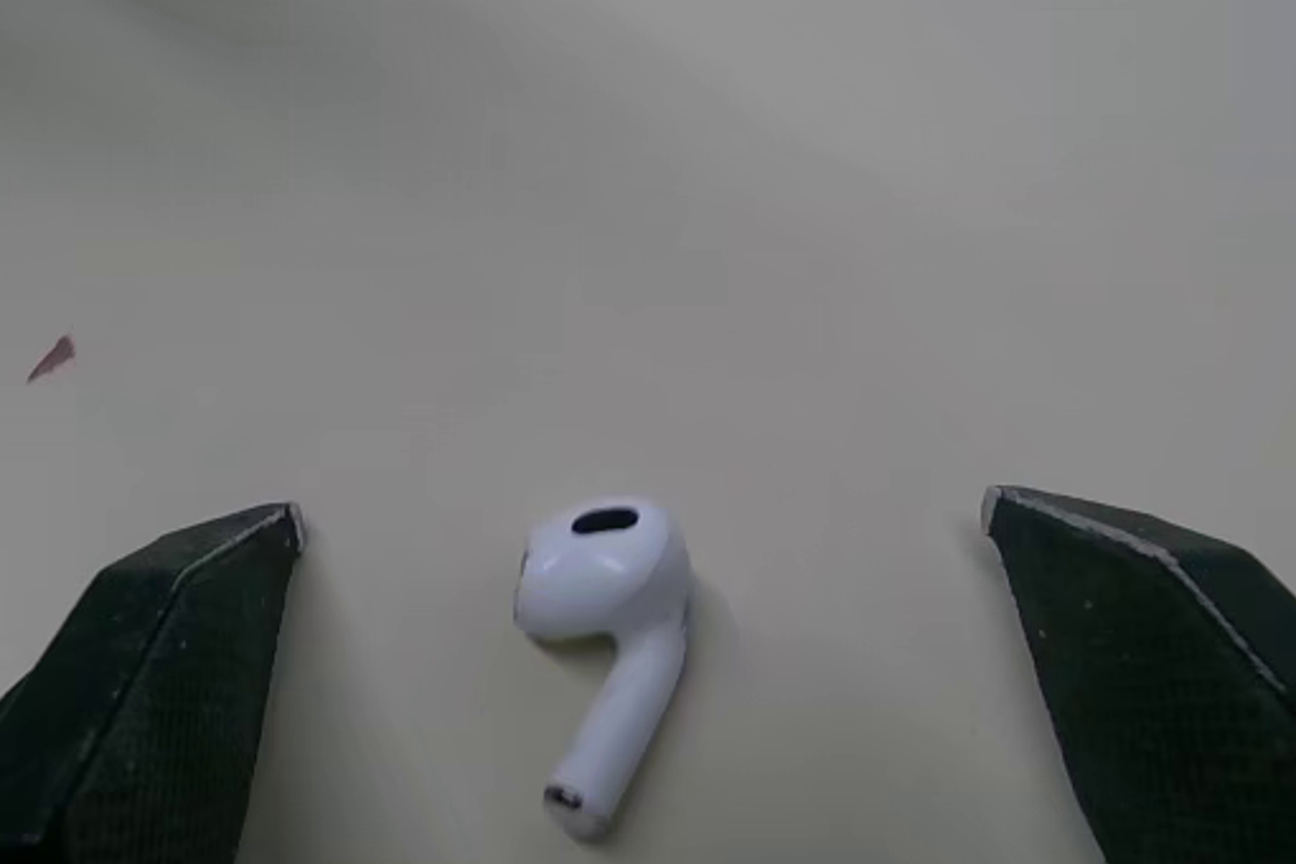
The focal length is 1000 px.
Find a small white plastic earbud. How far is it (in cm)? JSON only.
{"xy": [606, 565], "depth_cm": 10.1}
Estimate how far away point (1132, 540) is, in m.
0.078
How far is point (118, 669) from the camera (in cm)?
6.5
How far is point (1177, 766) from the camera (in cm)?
7.0
